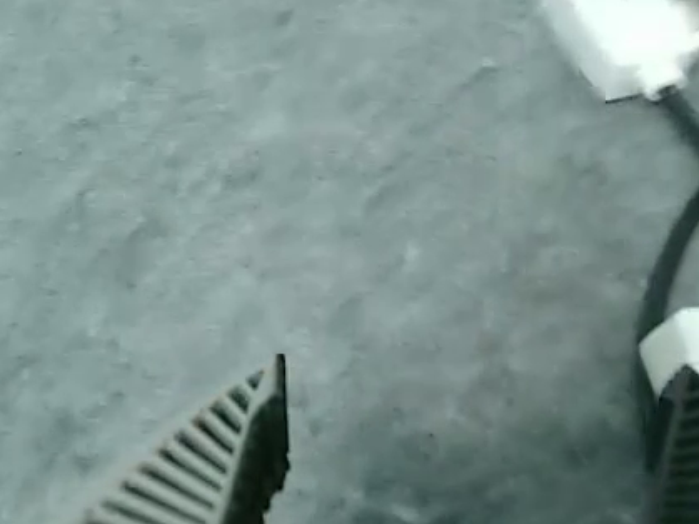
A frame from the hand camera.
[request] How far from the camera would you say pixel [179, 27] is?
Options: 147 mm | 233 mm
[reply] 233 mm
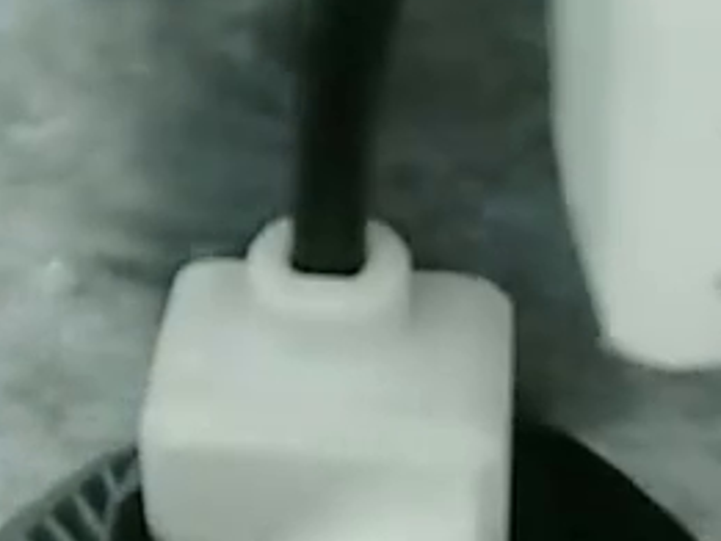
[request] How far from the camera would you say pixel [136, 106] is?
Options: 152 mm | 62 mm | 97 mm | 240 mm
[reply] 97 mm
